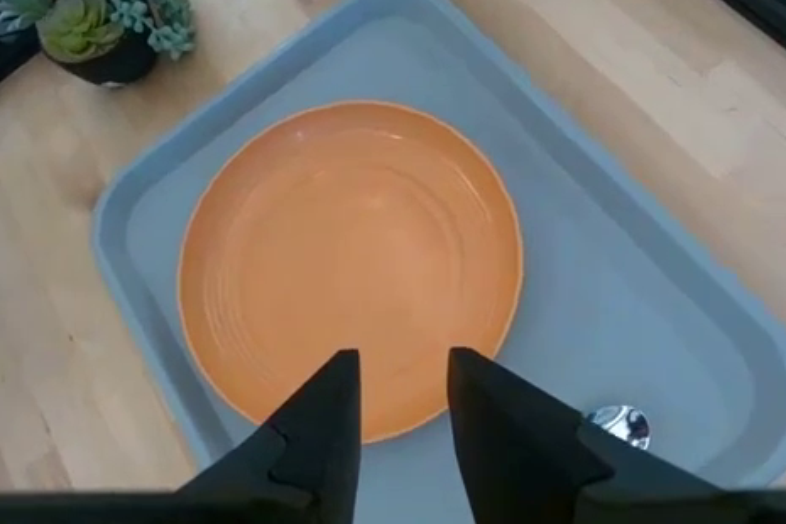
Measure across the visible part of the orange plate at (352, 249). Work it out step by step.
Real size ≈ 24.6 cm
Edge pixels: (187, 238), (516, 298)
Apparent size = √((516 − 187)² + (298 − 238)²) = 334 px
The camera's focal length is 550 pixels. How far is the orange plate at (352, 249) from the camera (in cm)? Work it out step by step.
Distance from the camera = focal length × real size / apparent size = 550 × 24.6 / 334 = 40.5 cm
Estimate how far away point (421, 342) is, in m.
0.382
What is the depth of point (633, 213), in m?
0.367
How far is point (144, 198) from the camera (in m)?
0.479
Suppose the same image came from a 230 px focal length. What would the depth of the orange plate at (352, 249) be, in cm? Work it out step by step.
Distance from the camera = focal length × real size / apparent size = 230 × 24.6 / 334 = 16.9 cm
